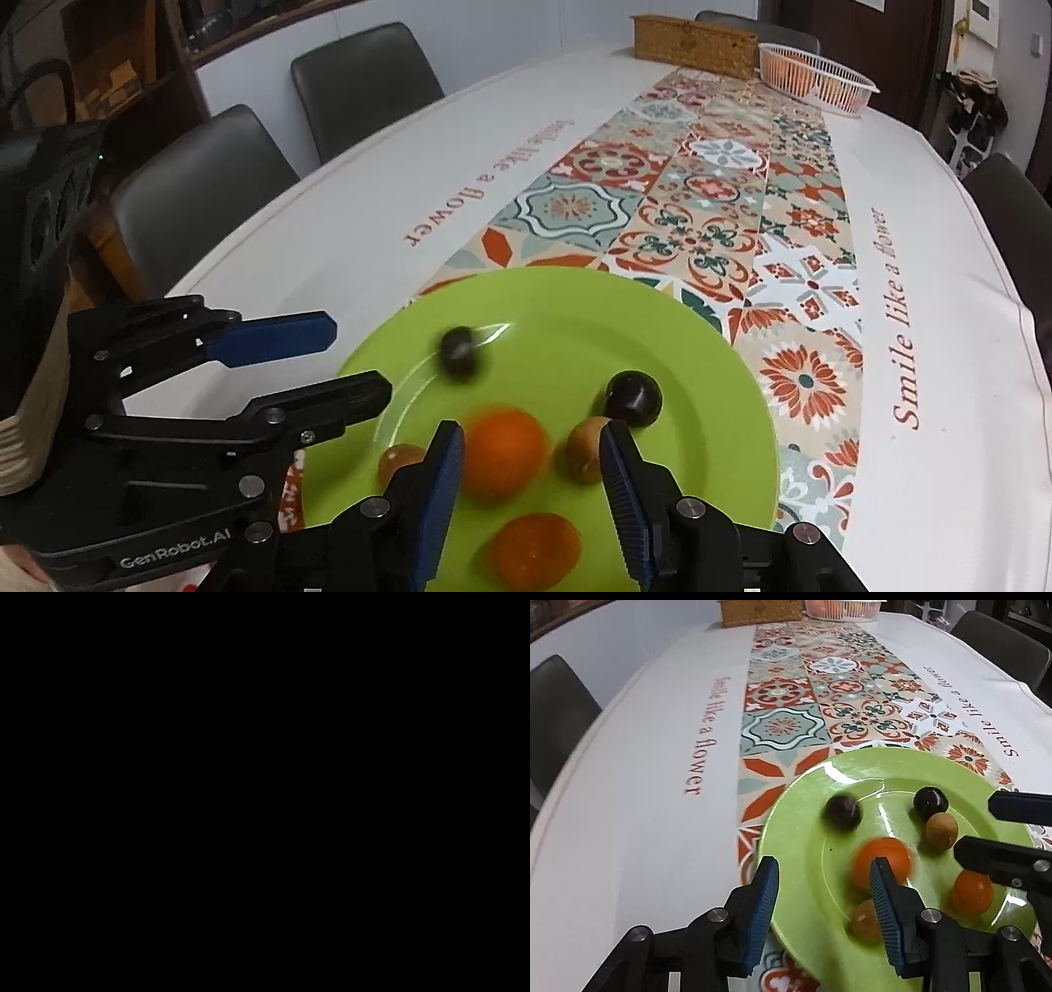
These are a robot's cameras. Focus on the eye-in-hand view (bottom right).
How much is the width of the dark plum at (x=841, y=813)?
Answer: About 3.0 centimetres, judging by the image.
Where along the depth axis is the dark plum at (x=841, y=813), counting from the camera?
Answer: About 20.1 centimetres from the camera.
